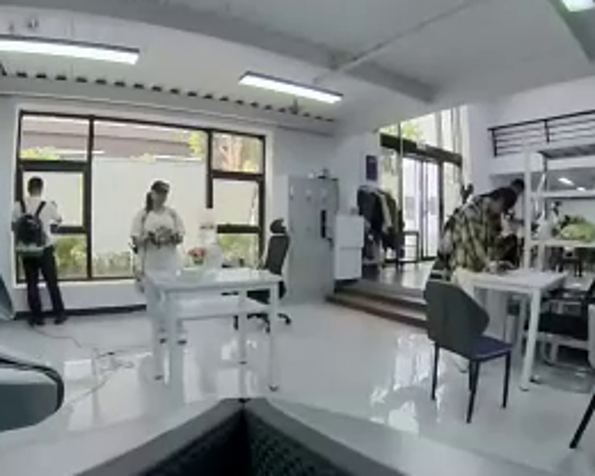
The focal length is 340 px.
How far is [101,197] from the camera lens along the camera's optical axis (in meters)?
4.03

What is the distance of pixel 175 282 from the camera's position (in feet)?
6.36

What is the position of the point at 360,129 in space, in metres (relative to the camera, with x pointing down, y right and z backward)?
(-1.710, 1.013, -5.357)

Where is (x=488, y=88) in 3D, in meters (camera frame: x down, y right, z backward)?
(-1.707, 2.240, -3.648)

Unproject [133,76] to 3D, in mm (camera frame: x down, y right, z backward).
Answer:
(-1932, -1897, -3591)

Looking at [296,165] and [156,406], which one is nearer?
[156,406]

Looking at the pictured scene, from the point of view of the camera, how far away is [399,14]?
2585 mm

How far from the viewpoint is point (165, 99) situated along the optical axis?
4079 mm

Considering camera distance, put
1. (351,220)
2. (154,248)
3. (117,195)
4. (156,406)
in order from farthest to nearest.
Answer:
(351,220) > (117,195) > (154,248) > (156,406)

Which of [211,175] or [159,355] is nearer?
[159,355]

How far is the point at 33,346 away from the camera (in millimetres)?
2550

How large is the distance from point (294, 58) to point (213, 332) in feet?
9.30

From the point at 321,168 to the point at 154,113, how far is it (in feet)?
9.07

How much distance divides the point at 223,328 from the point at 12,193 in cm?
295.9

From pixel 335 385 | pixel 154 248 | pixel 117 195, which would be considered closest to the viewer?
pixel 335 385

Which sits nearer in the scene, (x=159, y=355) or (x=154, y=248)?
(x=159, y=355)

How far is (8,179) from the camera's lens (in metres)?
3.19

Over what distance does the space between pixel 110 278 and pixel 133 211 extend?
0.94 meters

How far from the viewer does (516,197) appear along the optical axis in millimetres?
2738

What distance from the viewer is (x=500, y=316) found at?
10.370ft

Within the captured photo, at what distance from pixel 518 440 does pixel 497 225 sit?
5.442 ft

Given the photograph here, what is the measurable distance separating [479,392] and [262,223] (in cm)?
386.6

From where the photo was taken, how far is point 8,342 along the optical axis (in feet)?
8.41
